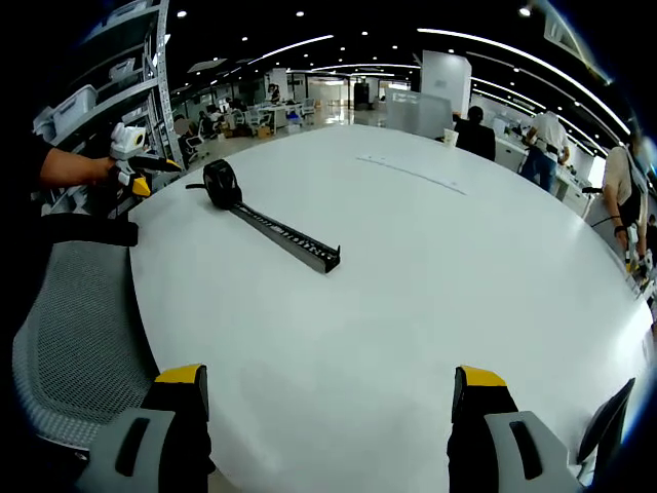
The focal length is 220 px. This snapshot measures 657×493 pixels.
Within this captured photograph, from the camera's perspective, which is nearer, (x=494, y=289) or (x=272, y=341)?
(x=272, y=341)

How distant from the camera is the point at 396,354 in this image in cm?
17.1

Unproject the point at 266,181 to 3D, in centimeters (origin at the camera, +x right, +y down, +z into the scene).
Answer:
(-13.7, -16.9, 42.2)

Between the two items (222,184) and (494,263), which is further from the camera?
(222,184)

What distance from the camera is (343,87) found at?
4.253 m

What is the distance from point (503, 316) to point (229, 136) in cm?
538.4

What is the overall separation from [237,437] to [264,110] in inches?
186.75

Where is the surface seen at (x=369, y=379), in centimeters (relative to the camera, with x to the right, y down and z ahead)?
(3.1, 9.6, 15.7)

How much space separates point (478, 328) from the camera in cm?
18.1

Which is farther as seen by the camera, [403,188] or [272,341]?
[403,188]

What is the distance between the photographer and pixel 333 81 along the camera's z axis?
411.2cm

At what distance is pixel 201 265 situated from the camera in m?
0.254

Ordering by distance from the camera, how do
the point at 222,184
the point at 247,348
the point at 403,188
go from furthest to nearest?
the point at 403,188, the point at 222,184, the point at 247,348

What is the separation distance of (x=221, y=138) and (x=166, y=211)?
504.4cm

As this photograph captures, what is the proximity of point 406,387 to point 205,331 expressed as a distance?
0.640ft

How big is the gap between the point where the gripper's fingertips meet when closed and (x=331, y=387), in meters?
0.048

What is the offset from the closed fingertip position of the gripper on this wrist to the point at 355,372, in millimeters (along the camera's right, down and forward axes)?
(16, 29, 37)

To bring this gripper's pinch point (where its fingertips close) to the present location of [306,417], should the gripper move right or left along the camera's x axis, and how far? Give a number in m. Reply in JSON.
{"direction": "left", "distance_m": 0.023}

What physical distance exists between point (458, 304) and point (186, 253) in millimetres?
365

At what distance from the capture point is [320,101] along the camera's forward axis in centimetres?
438.9

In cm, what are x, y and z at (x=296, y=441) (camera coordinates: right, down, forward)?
(-2.6, 13.4, 12.1)

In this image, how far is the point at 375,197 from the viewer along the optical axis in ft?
1.172

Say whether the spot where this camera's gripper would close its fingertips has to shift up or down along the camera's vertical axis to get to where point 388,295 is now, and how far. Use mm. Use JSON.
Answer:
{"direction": "up", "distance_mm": 27}

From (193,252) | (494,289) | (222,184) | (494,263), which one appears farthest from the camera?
(222,184)

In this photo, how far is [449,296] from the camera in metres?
0.211

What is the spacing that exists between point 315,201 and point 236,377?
11.15 inches

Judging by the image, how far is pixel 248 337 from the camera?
0.605ft
